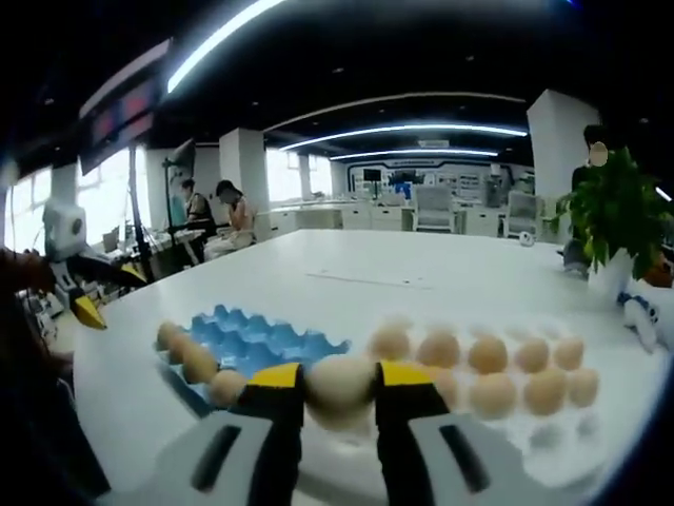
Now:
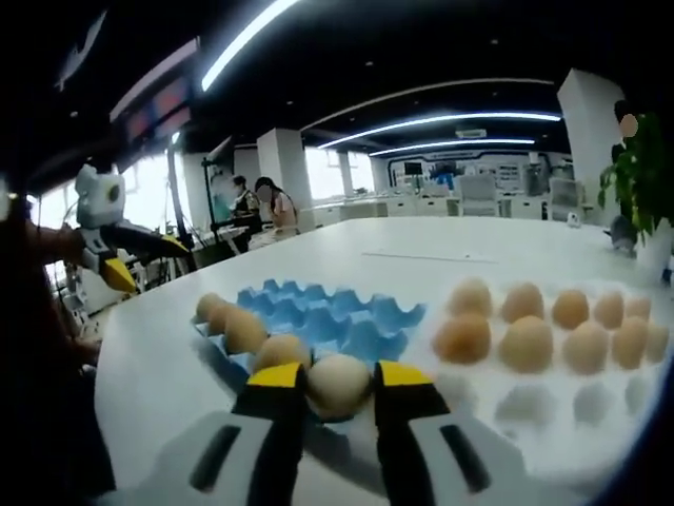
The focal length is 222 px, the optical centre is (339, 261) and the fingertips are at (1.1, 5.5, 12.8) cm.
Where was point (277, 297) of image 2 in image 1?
[225, 326]
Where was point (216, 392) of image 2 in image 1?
[182, 414]
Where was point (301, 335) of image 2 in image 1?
[244, 369]
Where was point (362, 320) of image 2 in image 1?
[292, 358]
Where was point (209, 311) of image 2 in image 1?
[168, 340]
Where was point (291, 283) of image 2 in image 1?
[237, 311]
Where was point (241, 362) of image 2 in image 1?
[198, 391]
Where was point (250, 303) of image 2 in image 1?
[202, 329]
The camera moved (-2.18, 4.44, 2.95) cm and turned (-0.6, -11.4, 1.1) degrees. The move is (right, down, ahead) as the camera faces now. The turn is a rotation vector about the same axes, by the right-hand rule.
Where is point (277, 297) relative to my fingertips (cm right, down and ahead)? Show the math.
Same point in image 1: (225, 326)
Lens distortion: too large to triangulate
Estimated depth ≈ 28.7 cm
Right of the camera ≈ -8.4 cm
Down from the camera ≈ 4.9 cm
From the fingertips = (right, down, depth) - fingertips = (-8.4, 4.9, 28.7) - (1.1, 5.5, 12.8) = (-9.5, -0.6, 15.9) cm
Between the fingers? no
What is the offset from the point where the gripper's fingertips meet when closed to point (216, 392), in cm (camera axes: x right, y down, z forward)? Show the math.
Same point in image 1: (182, 414)
Lens distortion: too large to triangulate
Estimated depth ≈ 14.6 cm
Right of the camera ≈ -10.8 cm
Down from the camera ≈ 11.5 cm
From the fingertips = (right, down, depth) - fingertips = (-10.8, 11.5, 14.6) - (1.1, 5.5, 12.8) = (-11.9, 6.0, 1.8) cm
Between the fingers? no
